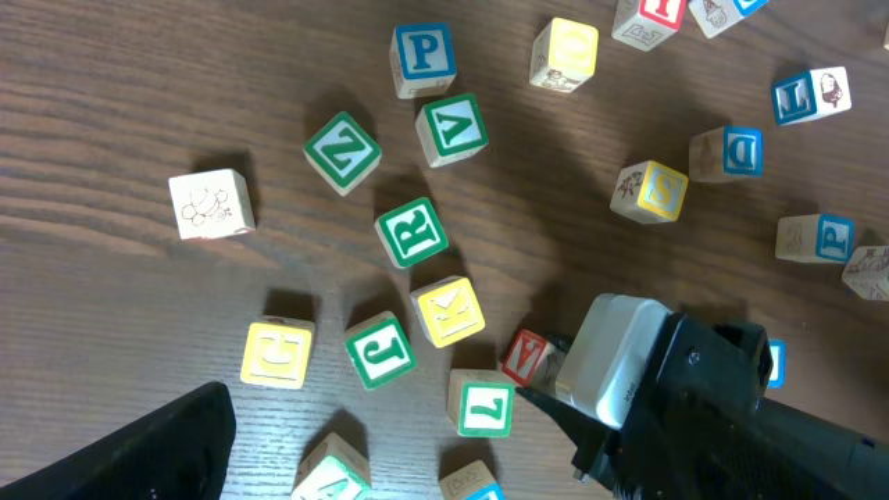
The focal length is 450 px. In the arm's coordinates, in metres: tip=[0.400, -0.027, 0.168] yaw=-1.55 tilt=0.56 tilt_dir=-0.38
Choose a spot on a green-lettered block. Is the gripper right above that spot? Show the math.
Green-lettered block: pixel (378, 347)
Where the gripper would land: (379, 328)
Offset right in the image ≈ 0.000 m
Offset up in the image ≈ -0.010 m
Image right, in the arm's axes = (cos(yaw), sin(yaw)) = (cos(-1.55), sin(-1.55)) = (0.021, -1.000)
Image up, in the arm's axes = (-sin(yaw), cos(yaw)) = (1.000, 0.021)
Move = offset right × image right + offset up × image up = 0.000 × (0.021, -1.000) + (-0.010) × (1.000, 0.021) = (-0.010, 0.000) m
Target = tip + move = (0.400, -0.027) + (-0.010, 0.000) = (0.390, -0.027) m
Distance to move = √((-0.010)² + 0.000²) = 0.010 m
Lined up (within 0.02 m)? 0.010 < 0.02, so yes
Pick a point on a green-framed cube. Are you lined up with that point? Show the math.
Green-framed cube: pixel (343, 153)
Where the gripper would land: (379, 328)
Offset right in the image ≈ -0.020 m
Offset up in the image ≈ 0.090 m
Image right, in the arm's axes = (cos(yaw), sin(yaw)) = (cos(-1.55), sin(-1.55)) = (0.021, -1.000)
Image up, in the arm's axes = (-sin(yaw), cos(yaw)) = (1.000, 0.021)
Move = offset right × image right + offset up × image up = -0.020 × (0.021, -1.000) + 0.090 × (1.000, 0.021) = (0.090, 0.022) m
Target = tip + move = (0.400, -0.027) + (0.090, 0.022) = (0.490, -0.005) m
Distance to move = √(0.090² + 0.022²) = 0.093 m
Lined up (within 0.02 m)? 0.093 ≥ 0.02, so no
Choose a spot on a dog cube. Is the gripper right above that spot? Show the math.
Dog cube: pixel (209, 193)
Where the gripper would land: (379, 328)
Offset right in the image ≈ -0.084 m
Offset up in the image ≈ 0.067 m
Image right, in the arm's axes = (cos(yaw), sin(yaw)) = (cos(-1.55), sin(-1.55)) = (0.021, -1.000)
Image up, in the arm's axes = (-sin(yaw), cos(yaw)) = (1.000, 0.021)
Move = offset right × image right + offset up × image up = -0.084 × (0.021, -1.000) + 0.067 × (1.000, 0.021) = (0.065, 0.085) m
Target = tip + move = (0.400, -0.027) + (0.065, 0.085) = (0.465, 0.058) m
Distance to move = √(0.065² + 0.085²) = 0.107 m
Lined up (within 0.02 m)? 0.107 ≥ 0.02, so no
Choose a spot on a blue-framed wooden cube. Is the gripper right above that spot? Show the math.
Blue-framed wooden cube: pixel (421, 50)
Where the gripper would land: (379, 328)
Offset right in the image ≈ 0.019 m
Offset up in the image ≈ 0.149 m
Image right, in the arm's axes = (cos(yaw), sin(yaw)) = (cos(-1.55), sin(-1.55)) = (0.021, -1.000)
Image up, in the arm's axes = (-sin(yaw), cos(yaw)) = (1.000, 0.021)
Move = offset right × image right + offset up × image up = 0.019 × (0.021, -1.000) + 0.149 × (1.000, 0.021) = (0.149, -0.016) m
Target = tip + move = (0.400, -0.027) + (0.149, -0.016) = (0.549, -0.043) m
Distance to move = √(0.149² + (-0.016)²) = 0.150 m
Lined up (within 0.02 m)? 0.150 ≥ 0.02, so no
